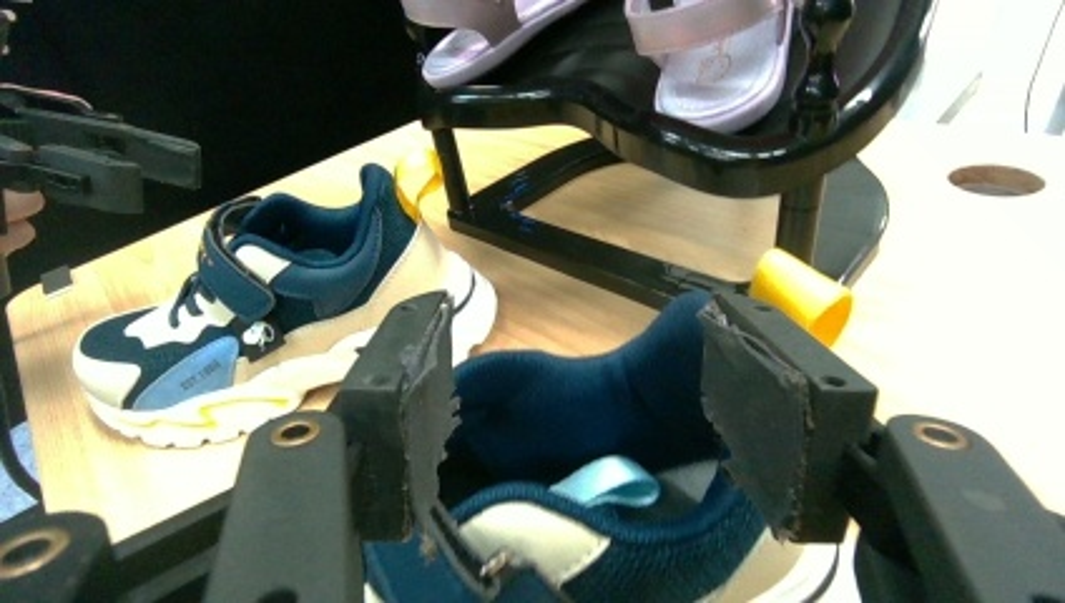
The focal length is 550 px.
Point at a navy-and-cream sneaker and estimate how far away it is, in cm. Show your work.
Pixel: (197, 365)
Endpoints: (75, 372), (442, 249)
Size in pixels = sqrt((442 - 75)**2 + (372 - 249)**2) = 387 px
Actual size ~ 19.5 cm
Depth = focal length * actual size / size in pixels = 550 * 19.5 / 387 = 27.7 cm
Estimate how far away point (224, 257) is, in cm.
24.4
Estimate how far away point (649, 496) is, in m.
0.164
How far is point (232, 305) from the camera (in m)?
0.250
